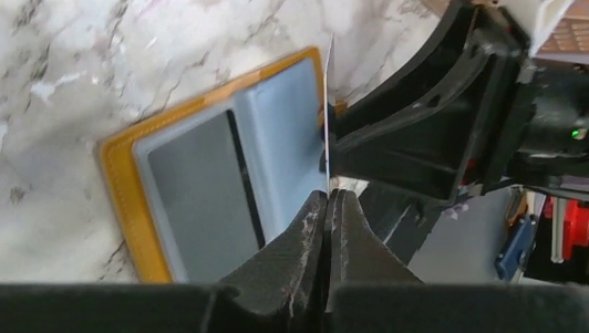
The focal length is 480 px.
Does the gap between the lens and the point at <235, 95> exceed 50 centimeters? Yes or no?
No
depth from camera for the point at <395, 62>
About 39.8 centimeters from the camera.
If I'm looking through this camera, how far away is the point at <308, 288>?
The point at <308, 288> sits about 7.8 centimeters away.
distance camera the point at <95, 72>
Looks like 19.7 centimeters.
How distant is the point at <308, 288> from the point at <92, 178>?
It comes to 15.1 centimeters.
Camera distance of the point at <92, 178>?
Somewhere near 20.3 centimeters.
